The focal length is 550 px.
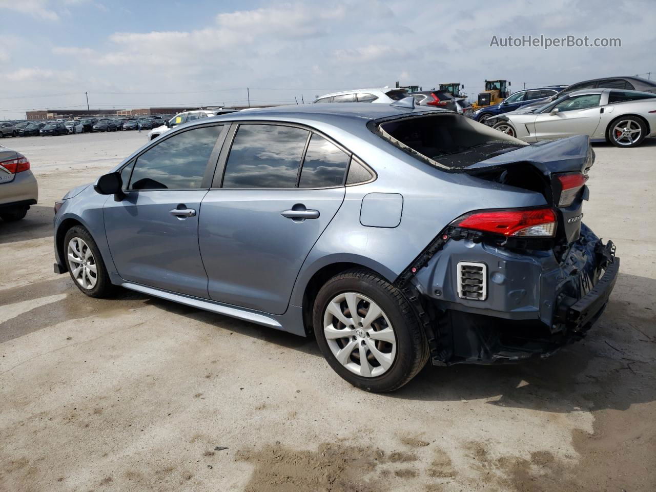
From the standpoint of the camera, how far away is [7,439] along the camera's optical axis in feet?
9.87

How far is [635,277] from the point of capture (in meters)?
4.88

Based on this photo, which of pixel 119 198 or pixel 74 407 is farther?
pixel 119 198

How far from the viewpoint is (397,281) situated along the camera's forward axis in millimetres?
2930

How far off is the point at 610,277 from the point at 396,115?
1650mm

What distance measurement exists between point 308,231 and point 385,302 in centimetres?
65

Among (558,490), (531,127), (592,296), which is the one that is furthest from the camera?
(531,127)

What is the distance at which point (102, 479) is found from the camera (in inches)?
104

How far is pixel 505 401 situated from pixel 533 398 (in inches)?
6.2

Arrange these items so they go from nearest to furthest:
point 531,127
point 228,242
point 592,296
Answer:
point 592,296 → point 228,242 → point 531,127

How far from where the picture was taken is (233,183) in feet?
12.3

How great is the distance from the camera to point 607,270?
3.49 meters

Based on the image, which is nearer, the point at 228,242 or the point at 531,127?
the point at 228,242

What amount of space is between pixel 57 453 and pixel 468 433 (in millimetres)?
2133

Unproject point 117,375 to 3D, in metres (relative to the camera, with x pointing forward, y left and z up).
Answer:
(3.66, 1.39, -0.85)

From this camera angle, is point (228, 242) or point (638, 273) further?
point (638, 273)

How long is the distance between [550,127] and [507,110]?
657 cm

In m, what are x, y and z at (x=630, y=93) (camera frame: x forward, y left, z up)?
(12.80, -6.98, 3.52)

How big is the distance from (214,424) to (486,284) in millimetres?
1642

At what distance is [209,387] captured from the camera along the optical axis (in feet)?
11.3

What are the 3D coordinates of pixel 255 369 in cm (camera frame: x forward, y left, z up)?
(365, 47, -81)

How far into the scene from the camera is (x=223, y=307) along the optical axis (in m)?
3.95

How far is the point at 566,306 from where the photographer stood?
284cm
